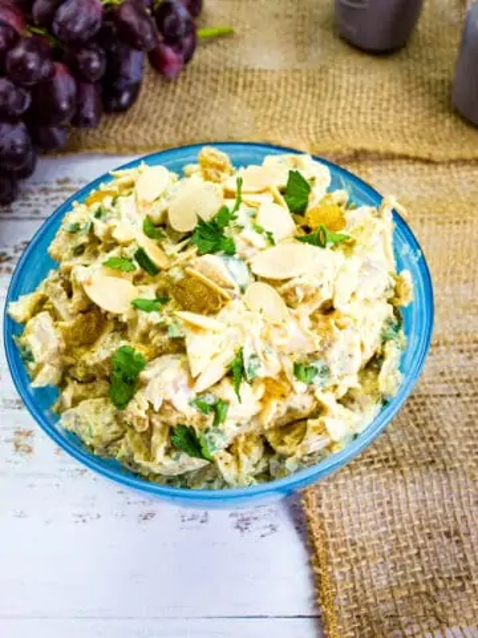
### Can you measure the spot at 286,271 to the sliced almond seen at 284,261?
0.4 centimeters

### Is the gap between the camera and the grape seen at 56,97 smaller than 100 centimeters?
Yes

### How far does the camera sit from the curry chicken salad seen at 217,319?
39.2 centimeters

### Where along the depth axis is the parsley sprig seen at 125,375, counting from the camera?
39.0 centimeters

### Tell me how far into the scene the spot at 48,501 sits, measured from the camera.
45.6 centimeters

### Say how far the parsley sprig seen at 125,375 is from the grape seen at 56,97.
16.0 centimeters

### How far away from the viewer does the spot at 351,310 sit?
39.9 centimeters

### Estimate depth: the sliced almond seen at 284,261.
39.8 centimeters

